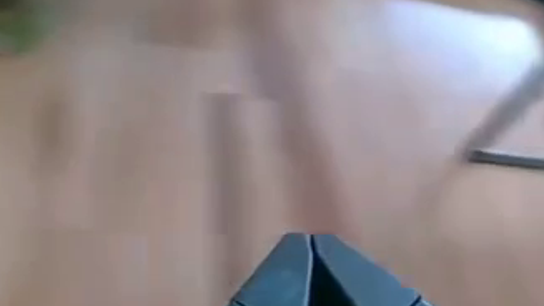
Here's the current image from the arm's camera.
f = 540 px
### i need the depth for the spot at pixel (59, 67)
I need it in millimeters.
Roughly 349mm.

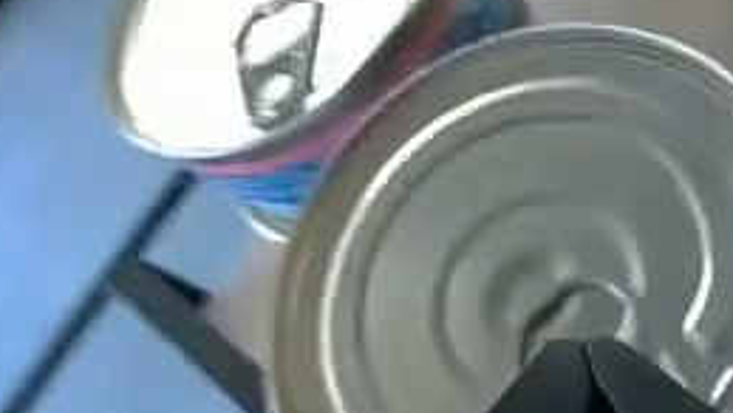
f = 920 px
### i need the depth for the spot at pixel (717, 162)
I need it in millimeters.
Roughly 137mm.

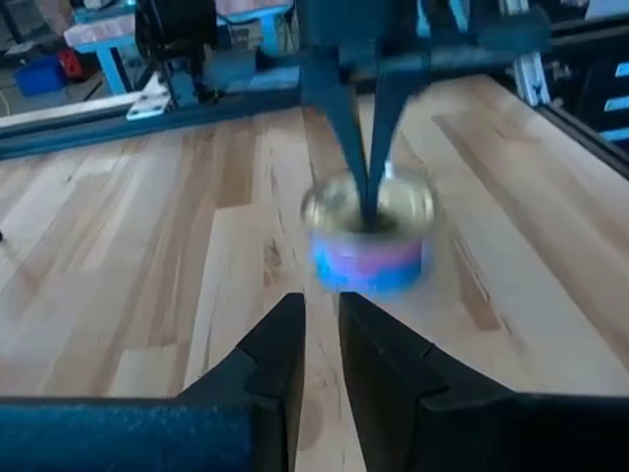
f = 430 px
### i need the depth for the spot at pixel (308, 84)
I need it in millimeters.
Roughly 240mm.

